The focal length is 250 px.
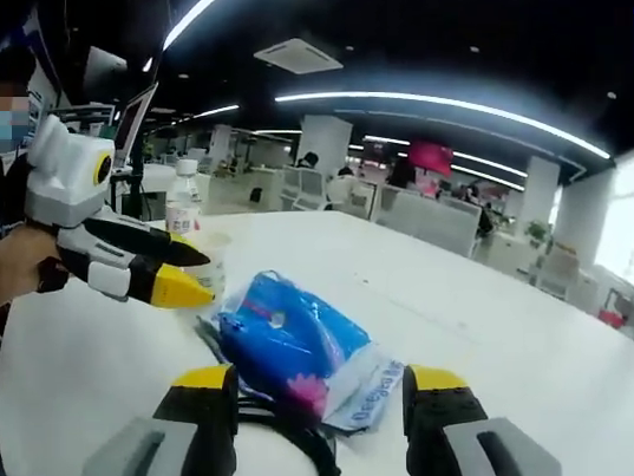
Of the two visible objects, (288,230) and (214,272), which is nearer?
(214,272)

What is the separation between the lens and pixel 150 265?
0.472 feet

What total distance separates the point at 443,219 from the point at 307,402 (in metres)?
1.366

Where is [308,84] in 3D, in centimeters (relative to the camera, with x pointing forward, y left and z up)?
(372.0, 13.4, 267.0)

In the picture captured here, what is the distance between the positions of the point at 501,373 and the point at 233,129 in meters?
5.416

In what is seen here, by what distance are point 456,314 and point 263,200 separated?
13.455 ft

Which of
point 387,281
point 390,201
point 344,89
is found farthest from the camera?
point 344,89

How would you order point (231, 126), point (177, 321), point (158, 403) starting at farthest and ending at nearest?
point (231, 126)
point (177, 321)
point (158, 403)

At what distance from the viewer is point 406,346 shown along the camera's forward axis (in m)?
0.290

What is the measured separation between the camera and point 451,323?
36.5 cm

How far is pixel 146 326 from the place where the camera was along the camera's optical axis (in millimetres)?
225

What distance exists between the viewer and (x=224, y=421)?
0.065 meters

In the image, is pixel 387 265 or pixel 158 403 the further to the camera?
pixel 387 265

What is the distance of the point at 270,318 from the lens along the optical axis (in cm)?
21.2

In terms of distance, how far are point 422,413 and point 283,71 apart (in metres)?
4.313

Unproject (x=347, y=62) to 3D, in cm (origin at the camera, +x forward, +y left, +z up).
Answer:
(282.1, -42.8, 246.9)

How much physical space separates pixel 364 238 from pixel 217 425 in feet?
2.602

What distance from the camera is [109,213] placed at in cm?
17.7

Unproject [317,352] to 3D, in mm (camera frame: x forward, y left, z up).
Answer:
(175, 0, -87)

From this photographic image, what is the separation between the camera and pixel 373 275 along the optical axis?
51.5cm

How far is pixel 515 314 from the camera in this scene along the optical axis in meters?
0.430

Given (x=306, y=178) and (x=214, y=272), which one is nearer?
(x=214, y=272)

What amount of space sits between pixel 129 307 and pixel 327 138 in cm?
456.9
